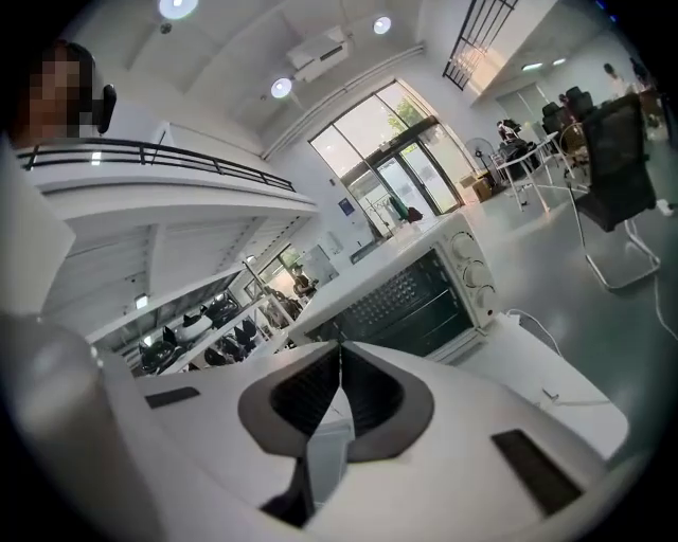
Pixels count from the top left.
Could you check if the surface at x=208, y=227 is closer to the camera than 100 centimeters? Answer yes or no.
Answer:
No.
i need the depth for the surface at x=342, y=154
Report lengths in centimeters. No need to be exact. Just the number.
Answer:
415
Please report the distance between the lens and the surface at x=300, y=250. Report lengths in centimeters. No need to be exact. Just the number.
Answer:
506
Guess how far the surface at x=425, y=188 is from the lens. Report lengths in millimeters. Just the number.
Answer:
3919
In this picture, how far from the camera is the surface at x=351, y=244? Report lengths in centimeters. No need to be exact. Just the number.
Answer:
461
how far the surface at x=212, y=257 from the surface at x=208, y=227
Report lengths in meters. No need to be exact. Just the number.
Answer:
1.17
